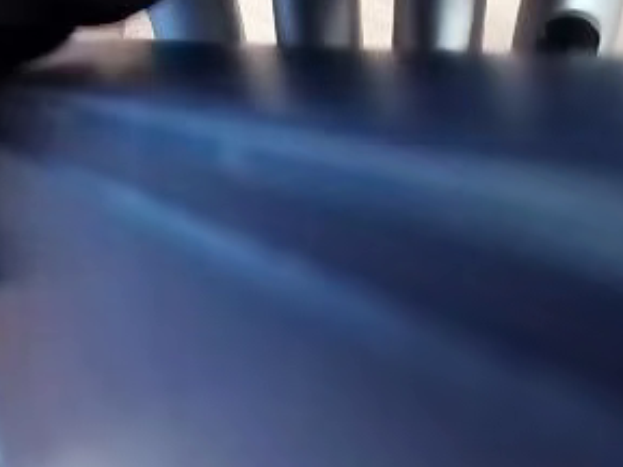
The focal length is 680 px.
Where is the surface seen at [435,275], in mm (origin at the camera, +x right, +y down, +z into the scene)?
(8, 3, 42)

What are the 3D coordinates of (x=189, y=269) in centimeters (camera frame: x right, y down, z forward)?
(-1.1, 0.3, 6.0)

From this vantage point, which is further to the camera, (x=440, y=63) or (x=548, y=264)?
(x=440, y=63)

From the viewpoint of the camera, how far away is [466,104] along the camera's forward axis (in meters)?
0.046

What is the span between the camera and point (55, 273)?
0.081 m

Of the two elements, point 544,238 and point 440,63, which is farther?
point 440,63

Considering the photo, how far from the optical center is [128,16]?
0.072 meters

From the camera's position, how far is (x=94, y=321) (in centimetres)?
7.7

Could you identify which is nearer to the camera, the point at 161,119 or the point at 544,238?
the point at 544,238

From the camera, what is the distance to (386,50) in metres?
0.067

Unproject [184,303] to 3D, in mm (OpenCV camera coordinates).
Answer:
(-12, 6, 62)

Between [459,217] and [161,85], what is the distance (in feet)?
0.106

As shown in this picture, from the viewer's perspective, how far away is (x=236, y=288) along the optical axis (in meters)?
0.055

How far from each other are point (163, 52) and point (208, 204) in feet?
0.086

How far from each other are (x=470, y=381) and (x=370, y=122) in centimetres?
1.8

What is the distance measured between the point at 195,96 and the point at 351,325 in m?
0.024

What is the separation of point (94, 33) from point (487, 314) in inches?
2.37

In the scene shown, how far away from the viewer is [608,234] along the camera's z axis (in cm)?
3.6

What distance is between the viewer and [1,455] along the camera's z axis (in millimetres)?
112

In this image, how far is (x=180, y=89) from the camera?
0.059m
